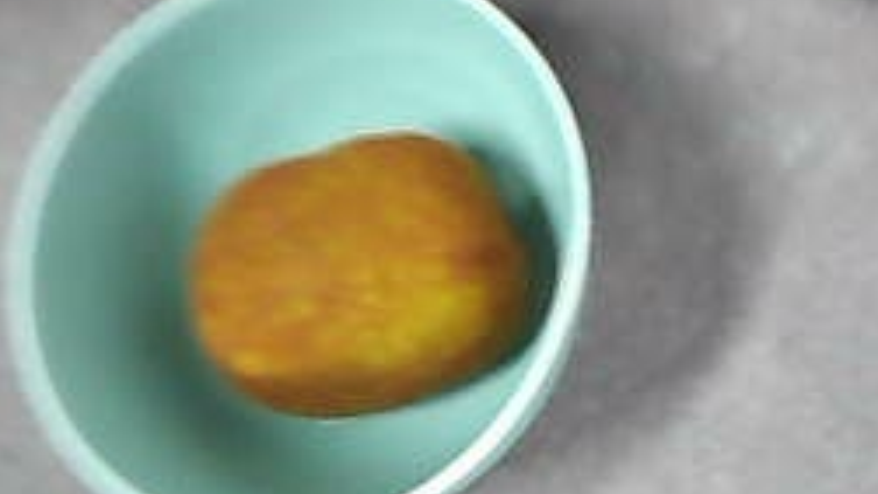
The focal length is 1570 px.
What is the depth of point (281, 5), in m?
0.331
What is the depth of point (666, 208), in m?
0.338
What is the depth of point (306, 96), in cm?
35.0
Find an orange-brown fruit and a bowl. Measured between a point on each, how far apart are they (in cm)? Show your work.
Orange-brown fruit: at (355, 268), depth ≈ 31.2 cm
Bowl: at (295, 54), depth ≈ 34.2 cm
Difference in the image plane ≈ 4.9 cm
Depth difference = 34.2 - 31.2 = 3.0 cm
Straight-line distance = sqrt(difference in the image plane^2 + depth difference^2) = sqrt(4.9^2 + 3.0^2) = 5.7 cm
